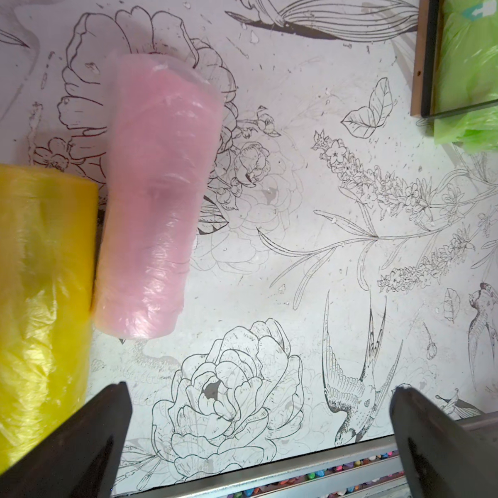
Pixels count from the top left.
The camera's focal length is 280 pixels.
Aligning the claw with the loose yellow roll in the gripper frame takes one hundred seven millimetres to the left and ten millimetres up.
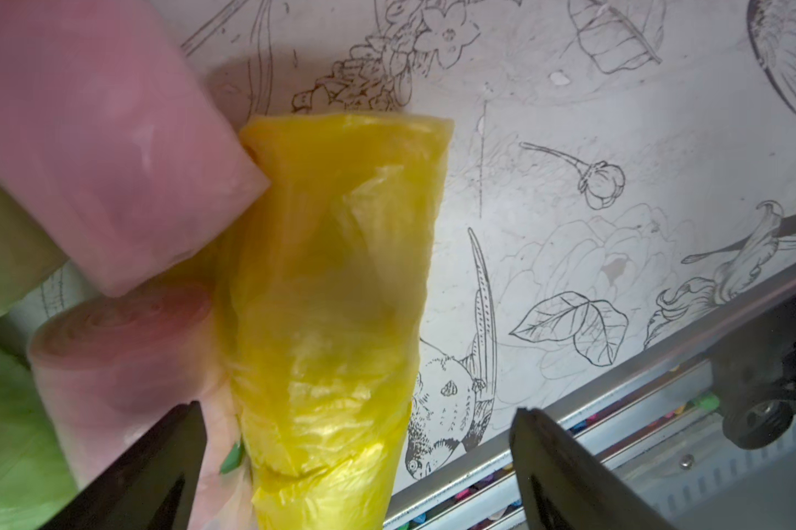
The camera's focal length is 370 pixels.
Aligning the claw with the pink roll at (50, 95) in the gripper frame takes sixty-three millimetres to the left and seventy-five millimetres up.
